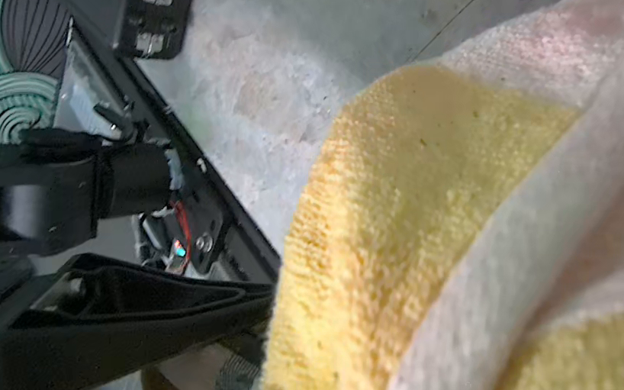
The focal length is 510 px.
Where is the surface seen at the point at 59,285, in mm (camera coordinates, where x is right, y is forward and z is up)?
(-76, 182, -25)

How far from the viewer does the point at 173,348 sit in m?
0.177

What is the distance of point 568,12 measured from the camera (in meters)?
0.099

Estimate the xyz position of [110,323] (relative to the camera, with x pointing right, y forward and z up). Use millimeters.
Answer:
(-58, 176, -35)

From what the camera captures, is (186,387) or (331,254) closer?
(331,254)

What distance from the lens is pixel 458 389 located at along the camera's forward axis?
64 mm

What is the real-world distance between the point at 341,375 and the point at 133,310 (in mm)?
132

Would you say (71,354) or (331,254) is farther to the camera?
(71,354)

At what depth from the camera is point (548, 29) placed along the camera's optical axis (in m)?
0.097

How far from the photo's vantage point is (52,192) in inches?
16.87

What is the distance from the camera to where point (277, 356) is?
95 mm

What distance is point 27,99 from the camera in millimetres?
777

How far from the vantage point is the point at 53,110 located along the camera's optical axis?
0.805m

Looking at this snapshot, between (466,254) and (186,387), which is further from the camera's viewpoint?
(186,387)

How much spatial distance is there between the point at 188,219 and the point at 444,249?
1.503 feet

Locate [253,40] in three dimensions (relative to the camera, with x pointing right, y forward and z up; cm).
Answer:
(-4.6, 43.9, 12.3)

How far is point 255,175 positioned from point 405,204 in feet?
1.222

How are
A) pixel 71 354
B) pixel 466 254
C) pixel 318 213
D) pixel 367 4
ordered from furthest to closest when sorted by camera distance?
pixel 367 4, pixel 71 354, pixel 318 213, pixel 466 254

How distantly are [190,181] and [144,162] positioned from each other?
42mm

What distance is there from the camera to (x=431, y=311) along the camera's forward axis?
0.070m

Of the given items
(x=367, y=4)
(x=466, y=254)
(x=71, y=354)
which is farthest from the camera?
(x=367, y=4)

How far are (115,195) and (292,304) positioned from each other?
1.390 ft

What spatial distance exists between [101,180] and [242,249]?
129mm
